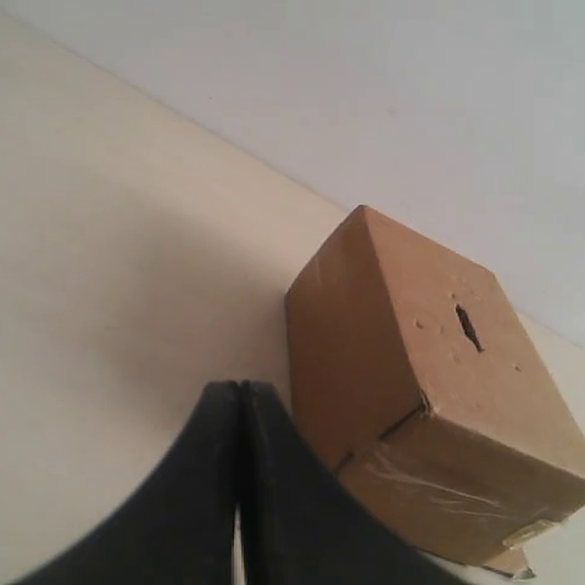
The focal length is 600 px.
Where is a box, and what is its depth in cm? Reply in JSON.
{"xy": [427, 399], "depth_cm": 29.3}
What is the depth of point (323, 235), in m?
0.620
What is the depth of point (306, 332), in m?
0.429
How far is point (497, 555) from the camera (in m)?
0.400
